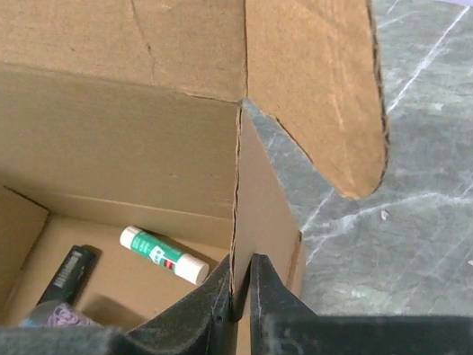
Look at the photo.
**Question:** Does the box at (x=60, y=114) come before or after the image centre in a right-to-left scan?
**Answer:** After

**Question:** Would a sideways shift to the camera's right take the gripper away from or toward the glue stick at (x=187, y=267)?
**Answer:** Away from

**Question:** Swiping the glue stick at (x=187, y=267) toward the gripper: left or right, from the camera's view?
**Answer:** Right

